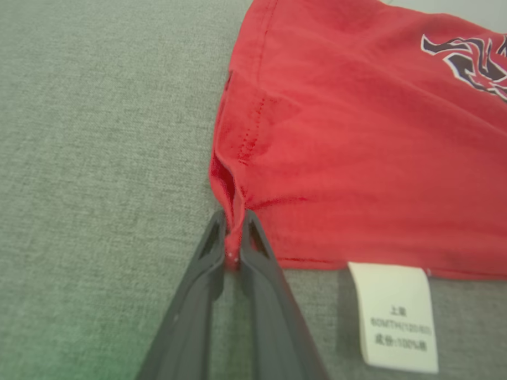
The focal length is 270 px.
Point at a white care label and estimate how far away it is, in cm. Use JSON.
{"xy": [389, 346], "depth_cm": 8.1}
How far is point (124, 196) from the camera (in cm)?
10.5
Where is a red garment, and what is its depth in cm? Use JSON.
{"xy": [399, 131], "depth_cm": 14.1}
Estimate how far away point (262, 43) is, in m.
0.176
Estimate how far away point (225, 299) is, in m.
0.091
